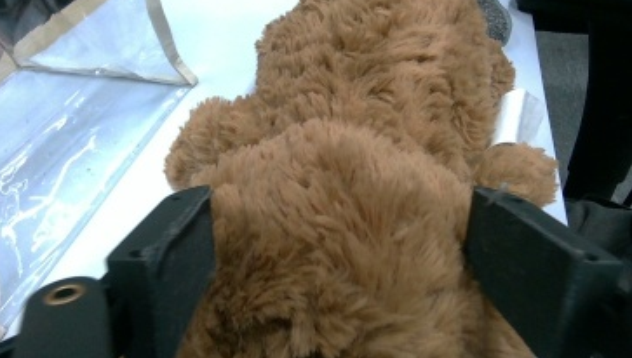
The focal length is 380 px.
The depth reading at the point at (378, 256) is 7.5 cm.
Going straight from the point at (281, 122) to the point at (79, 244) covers 19.2 cm.
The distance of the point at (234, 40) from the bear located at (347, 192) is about 35.7 cm.
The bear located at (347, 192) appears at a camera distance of 8.2 cm.
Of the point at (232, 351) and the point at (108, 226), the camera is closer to the point at (232, 351).
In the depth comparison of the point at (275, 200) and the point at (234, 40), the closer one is the point at (275, 200).
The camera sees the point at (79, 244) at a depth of 24.5 cm.
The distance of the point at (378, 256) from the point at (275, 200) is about 2.5 cm.
